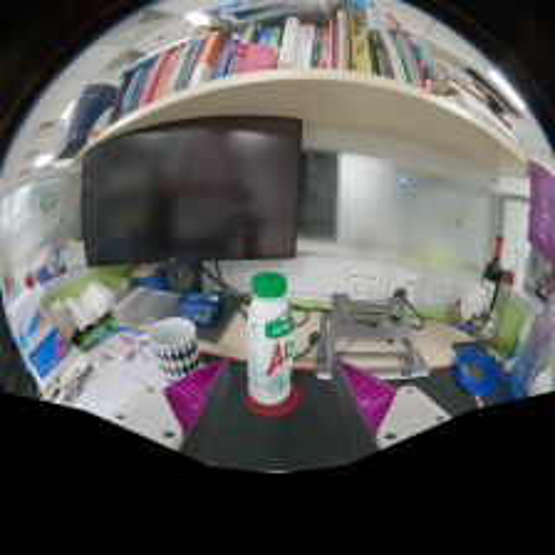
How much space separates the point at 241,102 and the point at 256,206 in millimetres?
225

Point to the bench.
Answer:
(422, 353)

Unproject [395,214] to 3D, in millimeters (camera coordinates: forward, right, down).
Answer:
(465, 288, -153)

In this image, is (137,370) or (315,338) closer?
(137,370)

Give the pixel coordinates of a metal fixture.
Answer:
(380, 325)

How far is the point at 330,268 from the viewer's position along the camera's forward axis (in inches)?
20.77

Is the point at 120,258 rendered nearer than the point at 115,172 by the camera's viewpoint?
No

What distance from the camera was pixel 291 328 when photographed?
26.8 centimetres

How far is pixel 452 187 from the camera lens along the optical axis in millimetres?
393

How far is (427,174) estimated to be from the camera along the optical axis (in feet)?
1.324

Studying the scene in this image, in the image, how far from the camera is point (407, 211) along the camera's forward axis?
45.5cm

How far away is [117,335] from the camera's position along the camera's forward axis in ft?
1.179

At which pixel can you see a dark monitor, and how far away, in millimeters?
(192, 189), 404 millimeters

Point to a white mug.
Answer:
[172,343]

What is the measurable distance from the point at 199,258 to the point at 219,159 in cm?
22.3

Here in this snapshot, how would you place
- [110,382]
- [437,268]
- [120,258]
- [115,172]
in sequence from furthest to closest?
[437,268] → [120,258] → [115,172] → [110,382]

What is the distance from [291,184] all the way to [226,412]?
17.41 inches

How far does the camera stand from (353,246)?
1.692ft

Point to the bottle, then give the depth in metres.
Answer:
[273,345], 0.256 metres

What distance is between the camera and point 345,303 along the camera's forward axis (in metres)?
0.474

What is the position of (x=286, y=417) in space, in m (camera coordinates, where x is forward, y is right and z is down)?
(0.272, 0.011, 0.210)

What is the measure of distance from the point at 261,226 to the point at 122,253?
1.153 ft
